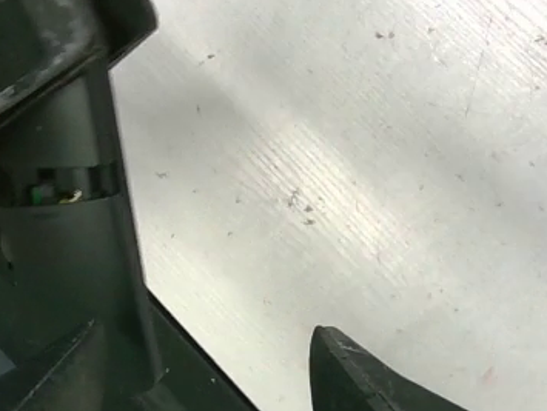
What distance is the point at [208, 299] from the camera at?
Around 39.1 cm.
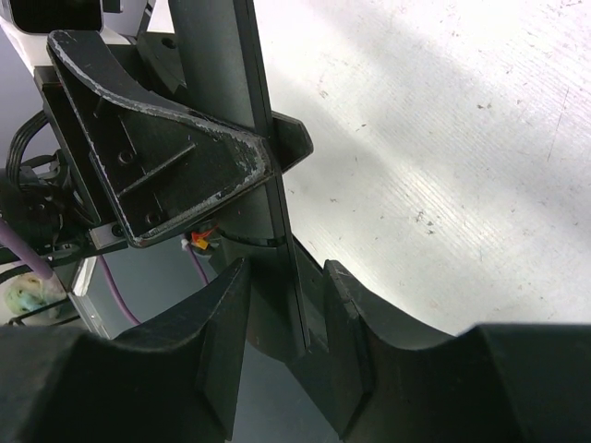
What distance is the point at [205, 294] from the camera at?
Around 10.1 cm.
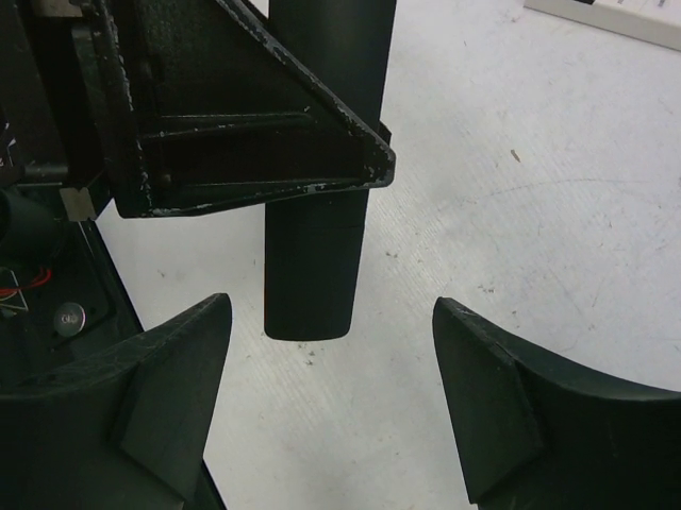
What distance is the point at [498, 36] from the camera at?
Around 35.9 cm.
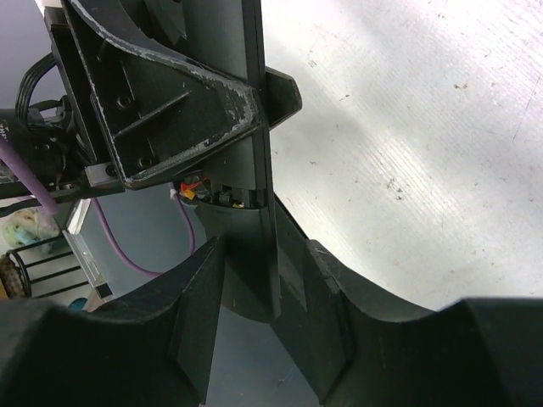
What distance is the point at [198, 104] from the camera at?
Around 12.7 cm.
